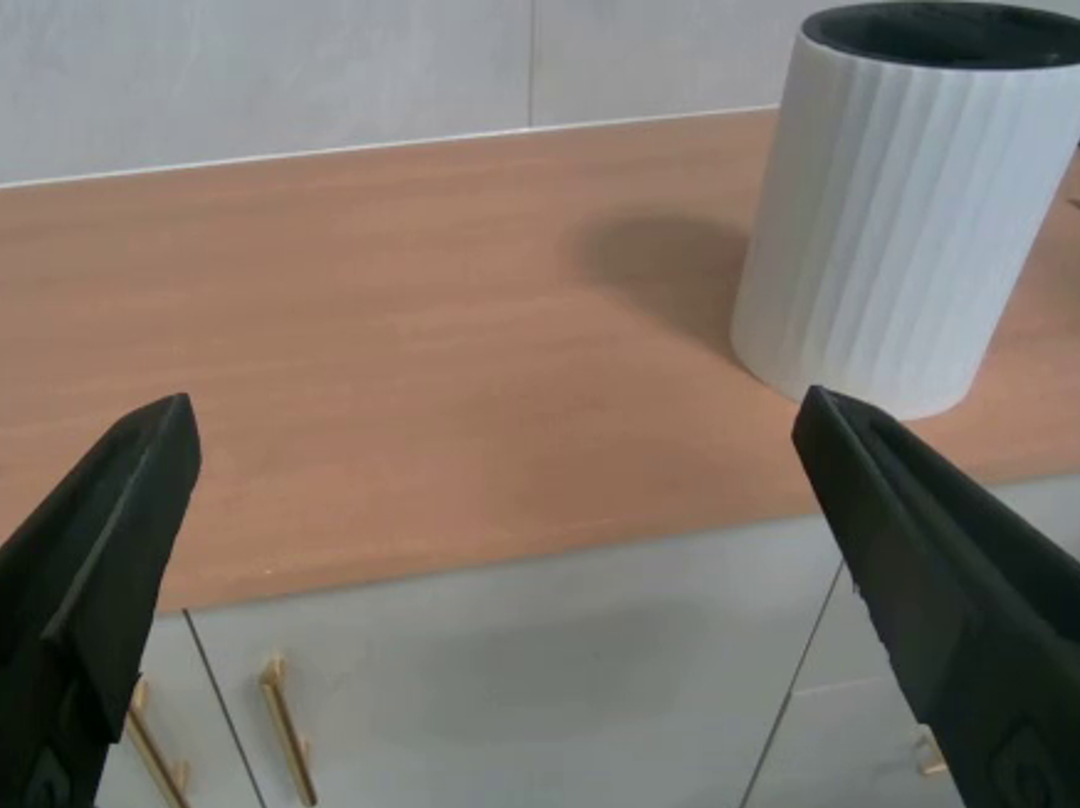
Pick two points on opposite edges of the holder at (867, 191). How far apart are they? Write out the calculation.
Real size ≈ 13.7 cm
Endpoints: (768, 169), (1035, 229)
Size in the image = sqrt((1035 - 768)^2 + (229 - 169)^2) = 274 px
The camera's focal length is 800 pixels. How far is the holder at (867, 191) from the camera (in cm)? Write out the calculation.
Distance from the camera = focal length * real size / size in the image = 800 * 13.7 / 274 = 40.0 cm
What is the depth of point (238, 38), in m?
0.765
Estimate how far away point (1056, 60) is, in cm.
35.5
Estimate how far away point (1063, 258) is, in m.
0.617
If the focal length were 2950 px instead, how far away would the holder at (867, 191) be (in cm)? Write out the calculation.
Distance from the camera = focal length * real size / size in the image = 2950 * 13.7 / 274 = 147.5 cm
